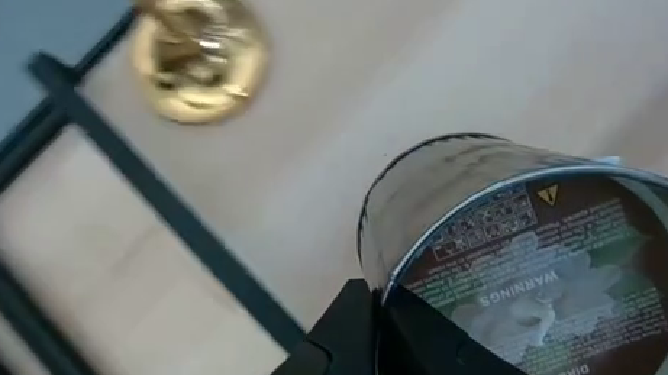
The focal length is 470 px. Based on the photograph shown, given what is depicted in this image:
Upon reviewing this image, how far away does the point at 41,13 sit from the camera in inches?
47.34

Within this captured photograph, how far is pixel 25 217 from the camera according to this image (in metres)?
0.372

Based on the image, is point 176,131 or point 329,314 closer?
point 329,314

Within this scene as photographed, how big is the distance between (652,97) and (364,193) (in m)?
0.134

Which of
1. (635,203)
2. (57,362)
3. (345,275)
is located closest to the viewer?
(635,203)

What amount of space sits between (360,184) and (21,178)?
1.029ft

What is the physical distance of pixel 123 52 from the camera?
225 millimetres

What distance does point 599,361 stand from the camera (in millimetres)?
111

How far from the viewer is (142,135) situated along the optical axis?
0.221 meters

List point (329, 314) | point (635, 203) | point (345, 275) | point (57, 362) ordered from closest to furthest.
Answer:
1. point (329, 314)
2. point (635, 203)
3. point (345, 275)
4. point (57, 362)

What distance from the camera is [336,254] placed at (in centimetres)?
21.0

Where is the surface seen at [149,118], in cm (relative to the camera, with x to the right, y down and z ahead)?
(-8.7, -3.3, 22.2)

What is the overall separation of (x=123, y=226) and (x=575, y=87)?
1.062 feet

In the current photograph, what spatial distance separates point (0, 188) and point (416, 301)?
407 mm

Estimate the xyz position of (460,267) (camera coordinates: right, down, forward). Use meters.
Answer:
(0.029, 0.019, 0.110)

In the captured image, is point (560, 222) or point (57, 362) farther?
point (57, 362)

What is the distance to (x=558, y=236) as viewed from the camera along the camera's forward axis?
0.109 meters

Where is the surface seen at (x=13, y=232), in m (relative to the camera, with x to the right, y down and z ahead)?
(-0.261, 0.037, 0.371)

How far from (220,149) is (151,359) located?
221 millimetres

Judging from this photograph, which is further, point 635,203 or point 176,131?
point 176,131

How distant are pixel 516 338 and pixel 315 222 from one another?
11.5cm

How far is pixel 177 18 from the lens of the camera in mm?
214

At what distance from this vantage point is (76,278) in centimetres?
36.4
